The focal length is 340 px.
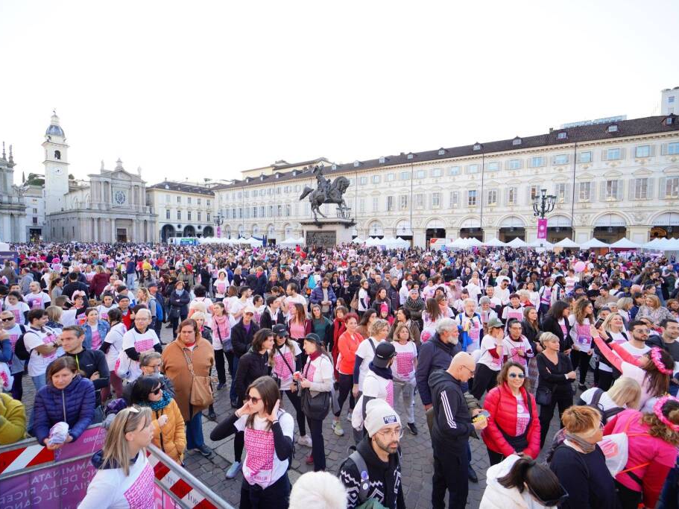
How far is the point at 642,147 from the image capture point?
33681 millimetres

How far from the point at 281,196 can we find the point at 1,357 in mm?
56771

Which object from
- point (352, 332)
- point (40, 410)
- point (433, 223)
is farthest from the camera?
point (433, 223)

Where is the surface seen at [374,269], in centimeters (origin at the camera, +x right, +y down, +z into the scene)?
(130, 55, 1282)

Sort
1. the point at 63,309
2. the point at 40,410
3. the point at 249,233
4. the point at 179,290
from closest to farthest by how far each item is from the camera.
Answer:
the point at 40,410, the point at 63,309, the point at 179,290, the point at 249,233

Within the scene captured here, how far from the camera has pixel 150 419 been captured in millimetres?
2326

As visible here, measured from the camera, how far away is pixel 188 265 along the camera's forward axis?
15506 mm

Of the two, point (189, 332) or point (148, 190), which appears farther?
point (148, 190)

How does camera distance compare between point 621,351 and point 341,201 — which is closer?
point 621,351

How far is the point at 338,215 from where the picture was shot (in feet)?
92.2

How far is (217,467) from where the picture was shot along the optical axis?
4.14 m

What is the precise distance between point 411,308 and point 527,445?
11.0 ft

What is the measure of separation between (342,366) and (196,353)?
201cm

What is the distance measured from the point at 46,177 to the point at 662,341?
311 feet

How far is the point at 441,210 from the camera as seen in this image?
45.1 meters

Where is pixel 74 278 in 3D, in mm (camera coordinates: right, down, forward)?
(-7139, 640, 9160)

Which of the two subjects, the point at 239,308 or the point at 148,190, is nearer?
the point at 239,308

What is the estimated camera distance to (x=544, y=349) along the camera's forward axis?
14.2 feet

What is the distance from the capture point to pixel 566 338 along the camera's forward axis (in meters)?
5.76

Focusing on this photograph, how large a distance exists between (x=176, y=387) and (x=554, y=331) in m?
5.74

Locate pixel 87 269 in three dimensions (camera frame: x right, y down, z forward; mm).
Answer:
(-9257, 544, 12479)

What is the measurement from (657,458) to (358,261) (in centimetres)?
1585

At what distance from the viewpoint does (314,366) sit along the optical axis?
389 cm
